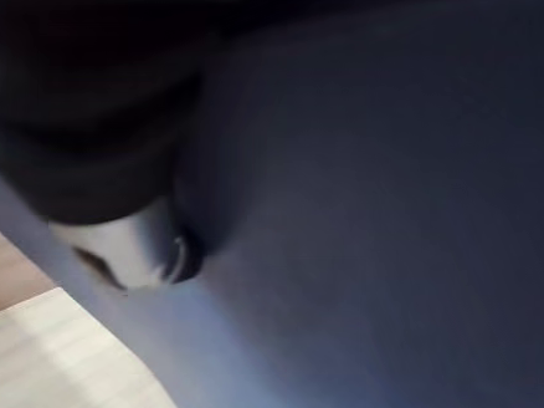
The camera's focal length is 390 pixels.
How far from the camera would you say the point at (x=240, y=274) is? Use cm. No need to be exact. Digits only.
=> 10
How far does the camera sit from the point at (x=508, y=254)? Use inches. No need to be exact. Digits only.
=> 2
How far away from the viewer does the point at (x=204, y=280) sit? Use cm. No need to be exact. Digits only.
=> 11
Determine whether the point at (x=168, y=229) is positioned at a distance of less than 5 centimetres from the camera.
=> no
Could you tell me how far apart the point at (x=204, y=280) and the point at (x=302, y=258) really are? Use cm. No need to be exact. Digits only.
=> 4
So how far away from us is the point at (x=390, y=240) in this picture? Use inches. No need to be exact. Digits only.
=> 3
